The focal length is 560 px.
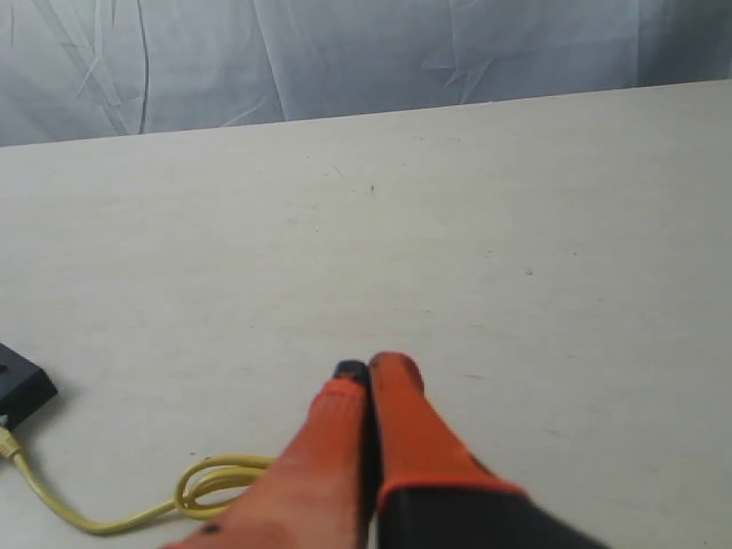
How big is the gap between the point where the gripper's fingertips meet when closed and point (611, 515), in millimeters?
198

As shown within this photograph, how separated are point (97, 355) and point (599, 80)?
2.185 ft

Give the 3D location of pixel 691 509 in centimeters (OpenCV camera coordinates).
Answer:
(14.8, 11.6, 25.7)

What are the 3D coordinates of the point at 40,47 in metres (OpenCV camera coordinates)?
(-0.451, -0.286, 0.792)

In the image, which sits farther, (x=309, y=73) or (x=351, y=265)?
(x=309, y=73)

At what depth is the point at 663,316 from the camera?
352 mm

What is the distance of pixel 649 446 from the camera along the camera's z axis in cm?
28.4

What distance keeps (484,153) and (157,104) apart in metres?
0.514

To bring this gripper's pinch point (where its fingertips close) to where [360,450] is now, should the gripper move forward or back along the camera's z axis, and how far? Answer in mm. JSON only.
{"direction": "back", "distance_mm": 33}

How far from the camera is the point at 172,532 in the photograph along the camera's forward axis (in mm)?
280

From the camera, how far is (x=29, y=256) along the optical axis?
507 millimetres

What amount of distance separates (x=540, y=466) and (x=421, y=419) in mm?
224

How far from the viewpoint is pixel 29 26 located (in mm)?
774

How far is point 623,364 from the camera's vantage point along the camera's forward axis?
0.327 m

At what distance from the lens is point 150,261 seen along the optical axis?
477 millimetres

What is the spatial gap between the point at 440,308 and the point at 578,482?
0.464ft

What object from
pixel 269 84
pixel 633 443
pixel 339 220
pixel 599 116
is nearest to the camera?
pixel 633 443

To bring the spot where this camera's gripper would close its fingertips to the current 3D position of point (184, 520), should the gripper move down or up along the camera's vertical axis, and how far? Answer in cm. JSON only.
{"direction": "down", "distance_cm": 10.0}

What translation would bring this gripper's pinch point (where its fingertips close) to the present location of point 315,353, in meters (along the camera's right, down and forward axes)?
(-0.034, 0.032, 0.245)

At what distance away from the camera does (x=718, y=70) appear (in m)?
0.714

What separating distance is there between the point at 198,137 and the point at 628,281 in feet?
1.654

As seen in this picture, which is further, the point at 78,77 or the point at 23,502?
the point at 78,77

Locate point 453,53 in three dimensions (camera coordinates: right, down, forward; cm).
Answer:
(11.5, -25.8, 73.3)

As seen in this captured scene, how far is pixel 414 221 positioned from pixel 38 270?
1.065 ft

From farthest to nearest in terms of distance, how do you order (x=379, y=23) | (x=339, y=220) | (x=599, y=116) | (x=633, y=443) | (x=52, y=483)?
(x=379, y=23) → (x=599, y=116) → (x=339, y=220) → (x=52, y=483) → (x=633, y=443)

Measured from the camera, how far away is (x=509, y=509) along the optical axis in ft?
0.213
